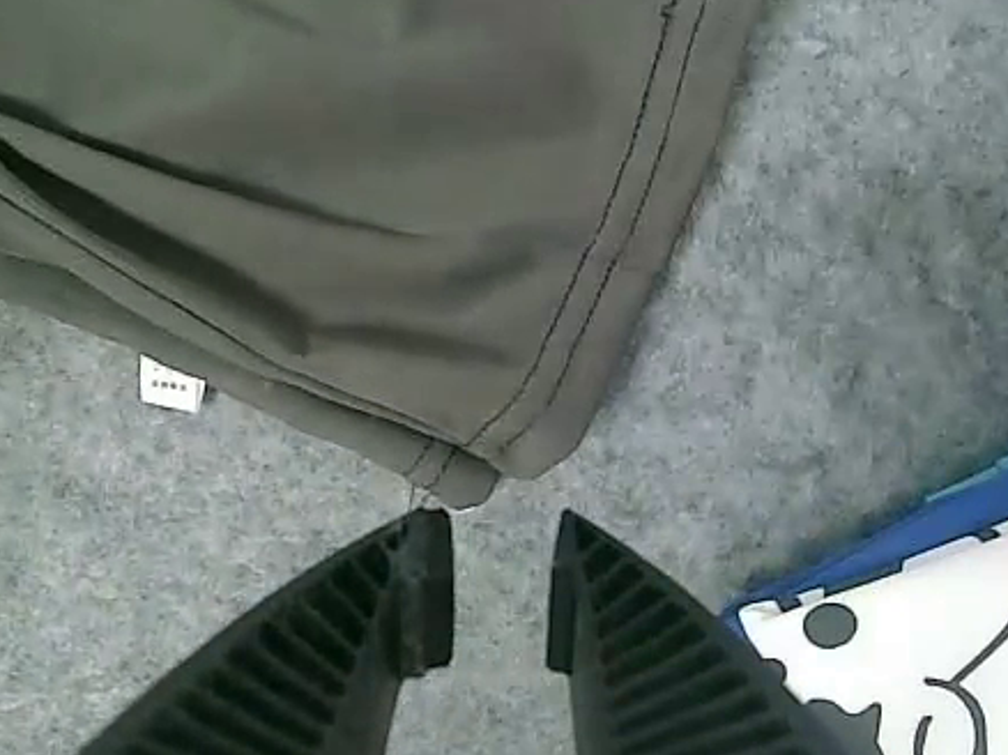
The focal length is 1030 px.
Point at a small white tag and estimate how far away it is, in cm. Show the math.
Pixel: (171, 385)
Endpoints: (139, 377), (201, 403)
Size in pixels = √((201 − 139)² + (403 − 377)²) = 67 px
Real size ≈ 1.6 cm
Depth = focal length × real size ÷ size in pixels = 1030 × 1.6 ÷ 67 = 24.6 cm
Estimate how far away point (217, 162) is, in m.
0.240
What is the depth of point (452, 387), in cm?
25.4
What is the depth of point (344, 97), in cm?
23.9
